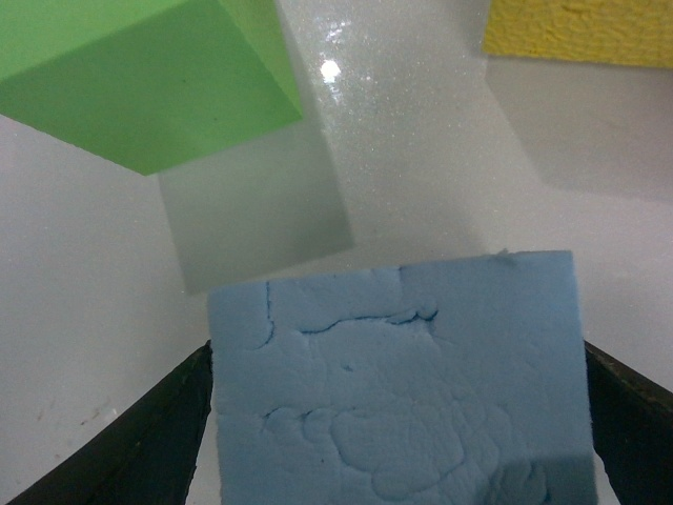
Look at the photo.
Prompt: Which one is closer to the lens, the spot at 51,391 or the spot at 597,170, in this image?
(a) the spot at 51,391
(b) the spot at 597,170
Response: (b)

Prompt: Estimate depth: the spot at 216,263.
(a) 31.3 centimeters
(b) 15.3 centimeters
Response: (b)

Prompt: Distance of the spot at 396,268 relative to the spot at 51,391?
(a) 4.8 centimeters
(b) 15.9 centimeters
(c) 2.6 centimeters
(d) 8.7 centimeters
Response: (b)

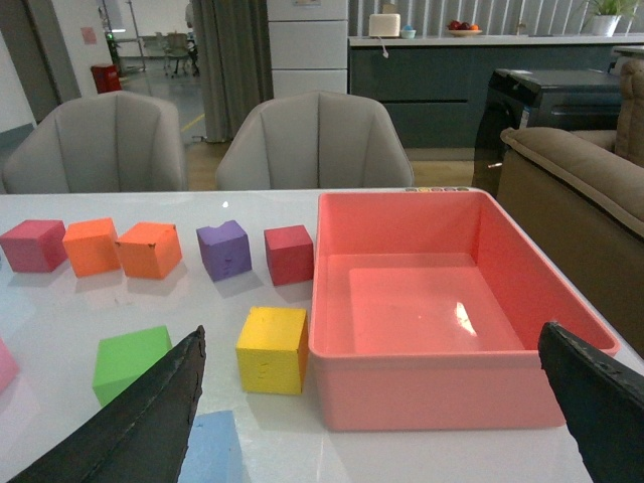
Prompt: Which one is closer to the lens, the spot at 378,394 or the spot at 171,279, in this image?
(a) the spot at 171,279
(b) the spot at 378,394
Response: (b)

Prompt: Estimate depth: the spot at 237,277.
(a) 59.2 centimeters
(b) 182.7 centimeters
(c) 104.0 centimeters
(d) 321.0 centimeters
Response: (a)

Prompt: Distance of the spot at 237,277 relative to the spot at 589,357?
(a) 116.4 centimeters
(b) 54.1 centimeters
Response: (b)

